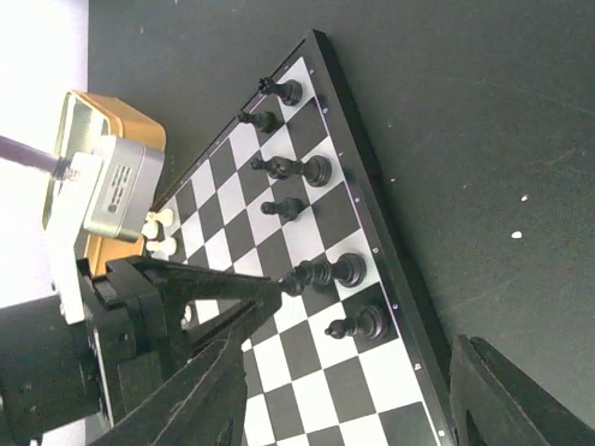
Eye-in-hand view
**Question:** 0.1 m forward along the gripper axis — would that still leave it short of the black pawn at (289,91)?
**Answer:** Yes

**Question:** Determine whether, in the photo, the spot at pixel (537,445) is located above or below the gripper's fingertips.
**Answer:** Below

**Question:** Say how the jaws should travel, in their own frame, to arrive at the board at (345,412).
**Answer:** 0.2 cm right, then 15.2 cm down, then 11.5 cm forward

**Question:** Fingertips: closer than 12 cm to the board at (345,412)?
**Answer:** No

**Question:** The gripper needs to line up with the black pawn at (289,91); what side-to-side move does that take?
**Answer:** 3.6 cm left

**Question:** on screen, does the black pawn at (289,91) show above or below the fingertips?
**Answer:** Above

